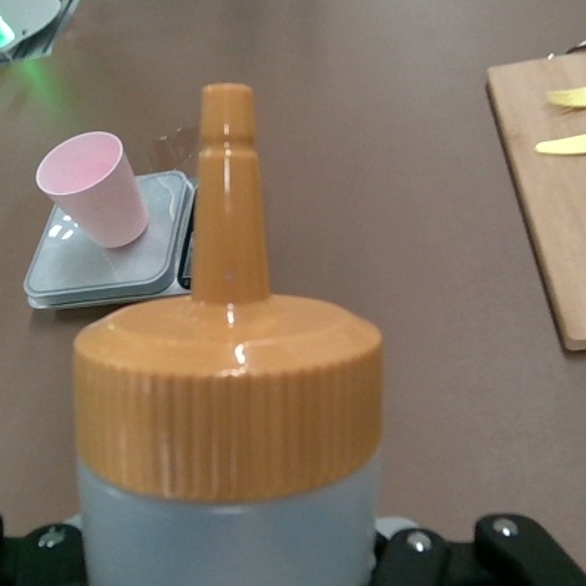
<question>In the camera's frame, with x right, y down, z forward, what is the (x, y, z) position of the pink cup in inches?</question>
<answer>[-7.1, -3.6, 19.7]</answer>
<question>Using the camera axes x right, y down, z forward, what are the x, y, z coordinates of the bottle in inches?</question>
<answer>[-0.3, 0.6, 3.0]</answer>
